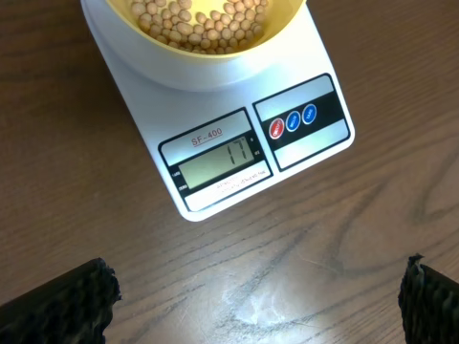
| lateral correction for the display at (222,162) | left |
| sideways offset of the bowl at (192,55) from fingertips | 3.3 cm left |
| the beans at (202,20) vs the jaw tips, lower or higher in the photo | higher |
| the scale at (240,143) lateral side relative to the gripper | left |
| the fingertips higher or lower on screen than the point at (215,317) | higher |
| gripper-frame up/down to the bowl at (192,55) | 5.6 cm up |
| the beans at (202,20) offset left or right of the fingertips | 3.6 cm left |
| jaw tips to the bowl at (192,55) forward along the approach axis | 9.2 cm |
